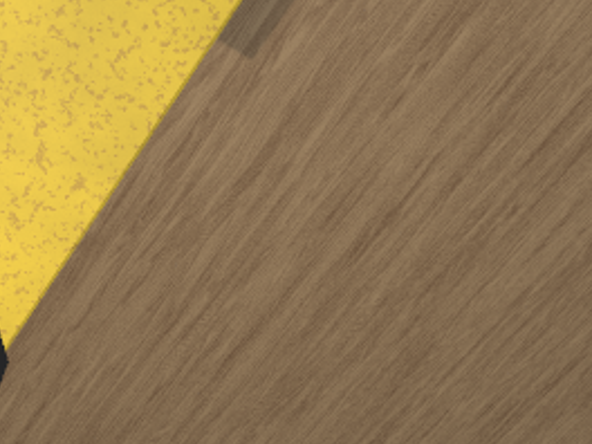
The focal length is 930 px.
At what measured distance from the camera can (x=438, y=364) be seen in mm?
1636

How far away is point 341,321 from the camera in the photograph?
1.591 m

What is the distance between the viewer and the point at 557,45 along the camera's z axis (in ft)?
4.333

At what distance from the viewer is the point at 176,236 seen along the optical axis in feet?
4.942

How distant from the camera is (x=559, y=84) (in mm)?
1352
